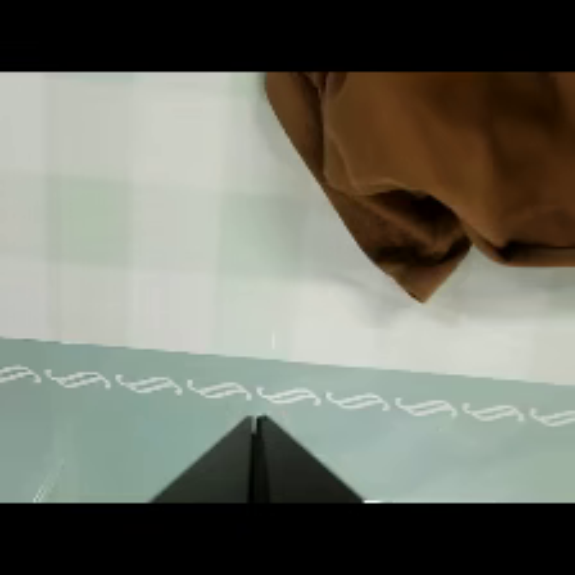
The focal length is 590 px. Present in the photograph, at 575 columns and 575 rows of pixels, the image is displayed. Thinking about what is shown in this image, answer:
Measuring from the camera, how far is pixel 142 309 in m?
0.298

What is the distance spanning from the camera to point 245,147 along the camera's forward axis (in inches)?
10.69

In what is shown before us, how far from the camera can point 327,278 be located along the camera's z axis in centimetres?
29.4

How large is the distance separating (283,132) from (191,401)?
0.479ft

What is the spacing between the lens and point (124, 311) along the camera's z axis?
29.8 cm

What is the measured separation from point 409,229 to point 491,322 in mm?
76

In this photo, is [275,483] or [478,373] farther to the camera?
[478,373]

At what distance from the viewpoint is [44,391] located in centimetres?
31.1

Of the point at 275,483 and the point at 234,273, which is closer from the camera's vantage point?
the point at 275,483

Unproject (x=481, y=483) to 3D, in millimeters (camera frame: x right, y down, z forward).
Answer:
(132, 93, 335)

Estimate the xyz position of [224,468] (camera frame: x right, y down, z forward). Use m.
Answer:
(-0.006, 0.038, 0.149)

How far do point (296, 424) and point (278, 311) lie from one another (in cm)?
6.6

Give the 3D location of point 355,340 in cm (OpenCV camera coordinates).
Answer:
(5.5, 1.1, 30.5)

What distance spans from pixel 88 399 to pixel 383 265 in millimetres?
168

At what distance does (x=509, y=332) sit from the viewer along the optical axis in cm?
30.6

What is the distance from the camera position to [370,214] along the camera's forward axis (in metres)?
0.271

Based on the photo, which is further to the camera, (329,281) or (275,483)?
(329,281)

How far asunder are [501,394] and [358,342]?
85 millimetres

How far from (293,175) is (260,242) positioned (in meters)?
0.035

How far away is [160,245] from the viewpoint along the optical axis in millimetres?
287

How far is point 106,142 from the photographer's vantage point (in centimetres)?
27.0
